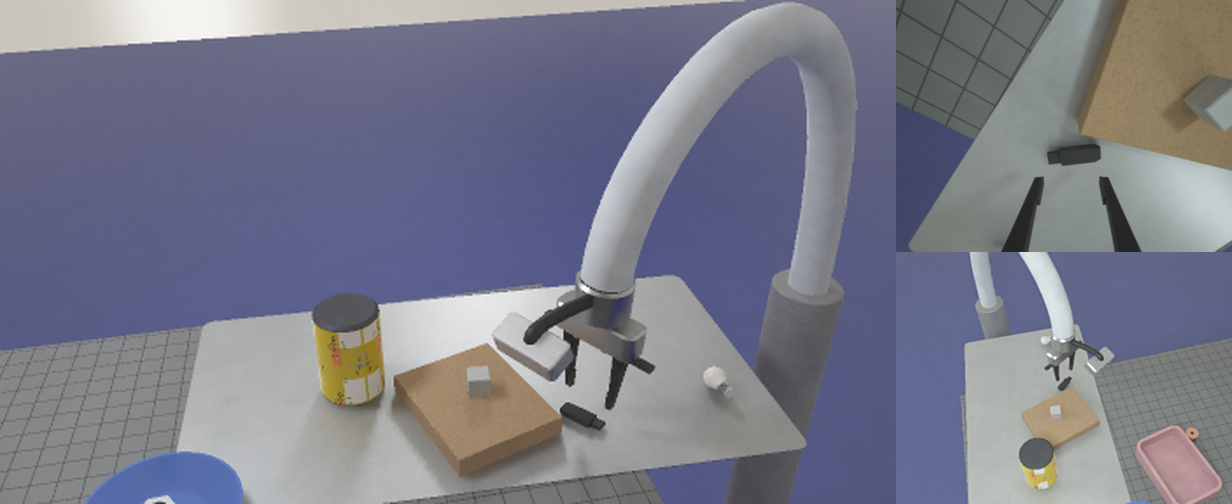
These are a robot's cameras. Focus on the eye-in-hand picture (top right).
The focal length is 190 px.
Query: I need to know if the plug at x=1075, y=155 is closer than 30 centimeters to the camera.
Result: Yep
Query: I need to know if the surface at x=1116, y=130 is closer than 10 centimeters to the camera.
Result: Nope
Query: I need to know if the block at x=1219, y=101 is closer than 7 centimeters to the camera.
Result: Nope
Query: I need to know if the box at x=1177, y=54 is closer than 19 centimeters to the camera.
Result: Yep
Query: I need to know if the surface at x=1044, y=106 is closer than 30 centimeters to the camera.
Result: Yep
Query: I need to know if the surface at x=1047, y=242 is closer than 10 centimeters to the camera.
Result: Nope
